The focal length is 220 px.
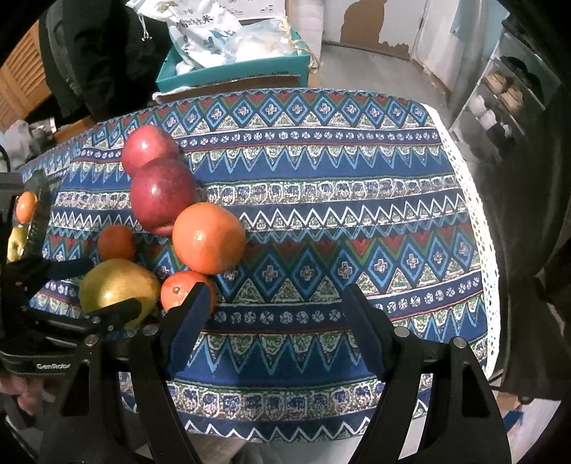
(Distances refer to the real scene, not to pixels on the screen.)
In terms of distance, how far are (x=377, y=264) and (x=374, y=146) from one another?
15.0 cm

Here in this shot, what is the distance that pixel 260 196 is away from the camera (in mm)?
233

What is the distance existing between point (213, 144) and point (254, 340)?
0.23 metres

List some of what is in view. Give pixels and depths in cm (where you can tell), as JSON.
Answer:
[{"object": "glass plate", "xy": [39, 214]}, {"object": "shoe rack", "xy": [507, 100]}, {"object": "yellow fruit", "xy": [16, 243]}, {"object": "teal box", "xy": [232, 68], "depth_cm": 36.4}]

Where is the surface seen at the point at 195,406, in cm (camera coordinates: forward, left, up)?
(12.9, 6.6, -14.4)

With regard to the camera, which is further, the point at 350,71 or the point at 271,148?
the point at 350,71

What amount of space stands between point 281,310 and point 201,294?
0.324ft

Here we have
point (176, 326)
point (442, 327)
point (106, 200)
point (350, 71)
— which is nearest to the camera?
point (176, 326)

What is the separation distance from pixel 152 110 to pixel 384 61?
5.070ft

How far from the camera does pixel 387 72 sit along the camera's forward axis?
0.96m

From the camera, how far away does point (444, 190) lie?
0.20m

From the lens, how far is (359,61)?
100.4cm

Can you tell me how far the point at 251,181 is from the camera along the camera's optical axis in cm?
23.9

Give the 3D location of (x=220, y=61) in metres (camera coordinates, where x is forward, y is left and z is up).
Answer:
(0.397, 0.133, 0.403)

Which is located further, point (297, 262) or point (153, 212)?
point (297, 262)

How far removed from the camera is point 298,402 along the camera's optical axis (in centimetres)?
13.8

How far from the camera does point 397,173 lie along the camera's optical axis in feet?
0.75

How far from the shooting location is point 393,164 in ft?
0.77
